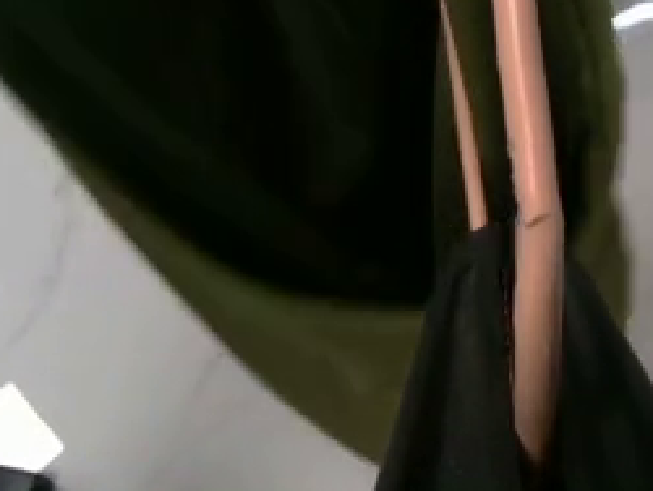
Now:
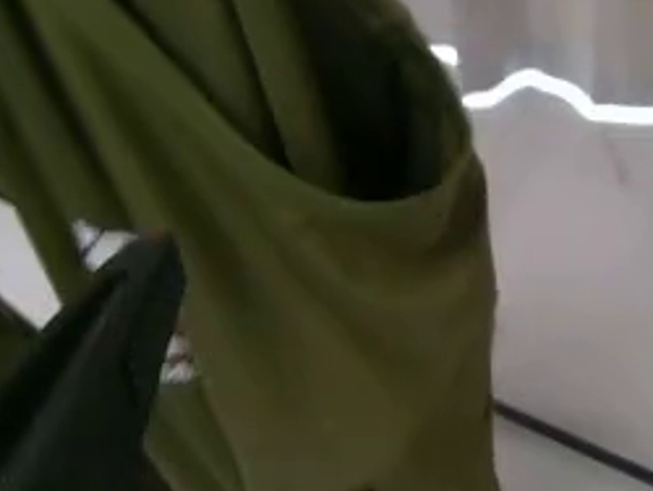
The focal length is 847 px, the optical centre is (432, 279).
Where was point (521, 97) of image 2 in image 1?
[644, 29]
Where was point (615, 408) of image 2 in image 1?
out of view
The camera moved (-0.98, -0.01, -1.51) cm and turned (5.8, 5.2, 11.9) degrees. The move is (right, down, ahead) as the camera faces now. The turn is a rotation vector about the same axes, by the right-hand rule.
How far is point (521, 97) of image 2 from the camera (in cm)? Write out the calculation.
In image 1: (644, 29)
Lens distortion: small
With the camera's turn undone = (644, 29) rotated by (-5.8, -5.2, -11.9) degrees = (515, 94)
Parallax in x = 515 - 521 = -6 px, too small to triangulate
Depth by eye ~ 158.5 cm
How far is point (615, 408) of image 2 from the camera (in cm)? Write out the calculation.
In image 1: out of view, so can't triangulate
Depth by eye ~ 119.8 cm
